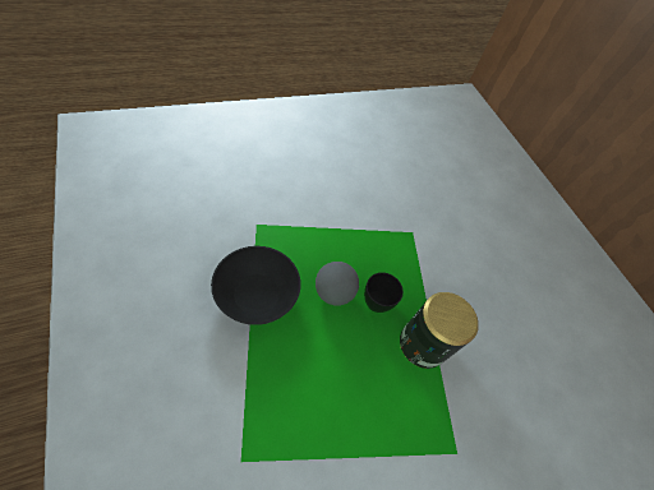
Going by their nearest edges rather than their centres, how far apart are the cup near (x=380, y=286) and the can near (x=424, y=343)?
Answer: 1.1 in
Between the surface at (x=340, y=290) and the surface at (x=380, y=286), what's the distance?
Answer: 3.6 in
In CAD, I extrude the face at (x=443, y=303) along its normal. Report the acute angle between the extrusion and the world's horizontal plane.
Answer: 90 degrees
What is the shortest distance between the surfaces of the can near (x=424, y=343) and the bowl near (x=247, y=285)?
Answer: 6.4 in
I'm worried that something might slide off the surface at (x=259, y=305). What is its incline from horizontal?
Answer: 1 degree
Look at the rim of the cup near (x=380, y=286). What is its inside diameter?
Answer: 2.1 in
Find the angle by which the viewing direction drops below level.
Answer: 56 degrees
